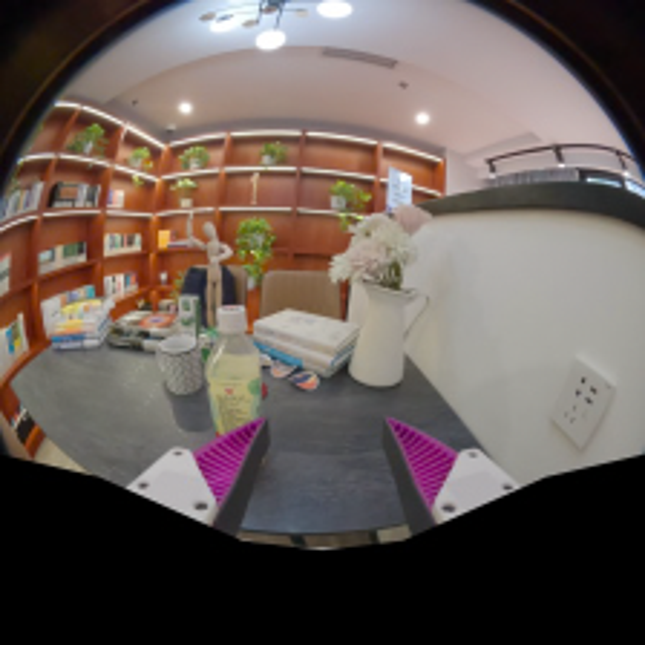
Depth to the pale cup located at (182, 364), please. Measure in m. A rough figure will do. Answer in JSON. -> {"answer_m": 0.4}
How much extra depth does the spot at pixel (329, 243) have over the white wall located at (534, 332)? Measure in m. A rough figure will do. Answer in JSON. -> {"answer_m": 2.3}
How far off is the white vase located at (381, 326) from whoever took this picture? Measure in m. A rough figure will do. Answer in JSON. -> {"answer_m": 0.5}
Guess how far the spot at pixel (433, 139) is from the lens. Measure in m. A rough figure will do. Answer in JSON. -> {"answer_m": 2.0}
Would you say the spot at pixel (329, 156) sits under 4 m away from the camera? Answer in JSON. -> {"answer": true}
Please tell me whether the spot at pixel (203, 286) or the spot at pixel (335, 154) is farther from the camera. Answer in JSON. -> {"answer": "spot at pixel (335, 154)"}
